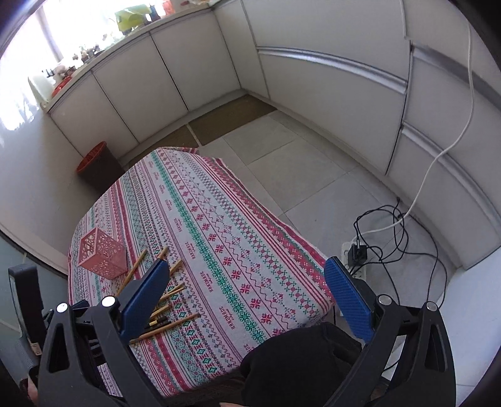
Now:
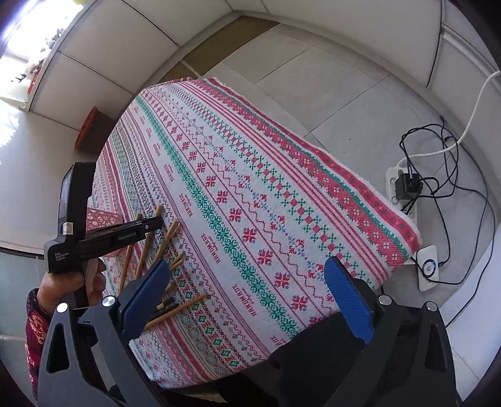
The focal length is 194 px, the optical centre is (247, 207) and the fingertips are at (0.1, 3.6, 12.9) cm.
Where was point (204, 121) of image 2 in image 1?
[211, 194]
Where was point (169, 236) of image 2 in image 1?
[172, 270]
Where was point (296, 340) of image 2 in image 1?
[264, 344]
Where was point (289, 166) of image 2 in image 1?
[266, 234]
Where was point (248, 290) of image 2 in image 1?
[231, 310]
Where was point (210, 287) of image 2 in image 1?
[201, 309]
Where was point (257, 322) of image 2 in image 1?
[235, 334]
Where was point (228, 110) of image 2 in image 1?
[230, 190]
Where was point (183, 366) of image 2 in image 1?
[163, 377]
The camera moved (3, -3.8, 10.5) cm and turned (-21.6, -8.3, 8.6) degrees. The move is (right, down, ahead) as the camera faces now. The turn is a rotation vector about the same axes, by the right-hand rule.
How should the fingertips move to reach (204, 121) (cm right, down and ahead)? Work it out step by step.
Same point in image 1: (211, 194)
Lens distortion: too large to triangulate
Depth by eye ≈ 25.5 cm
Right of the camera ≈ -6.2 cm
Down from the camera ≈ -12.4 cm
From the fingertips = (right, down, depth) − fingertips = (-6.2, -12.4, 25.5) − (0.1, 3.6, 12.9) = (-6.3, -16.0, 12.6) cm
Would closing now pinch that exact spot? no
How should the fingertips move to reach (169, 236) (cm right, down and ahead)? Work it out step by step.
Same point in image 1: (172, 270)
Lens distortion: small
Without the rotation = (172, 270) rotated by (21.6, 8.3, -8.6) degrees = (210, 201)
Shift in x = 210 − 169 = 41 px
Pixels from centre = 210 − 247 = -37 px
Depth = (focal length × move right − pixels from centre × move ahead) / shift = (194 × 3 − (-37) × 10.5) / 41 = (582 − (-388.5)) / 41 = 970.5 / 41 = 23.7 cm
Right of the camera ≈ -10.2 cm
Down from the camera ≈ 3.8 cm
From the fingertips = (right, down, depth) − fingertips = (-10.2, 3.8, 23.7) − (0.1, 3.6, 12.9) = (-10.3, 0.2, 10.8) cm
Would closing now pinch that exact spot? no
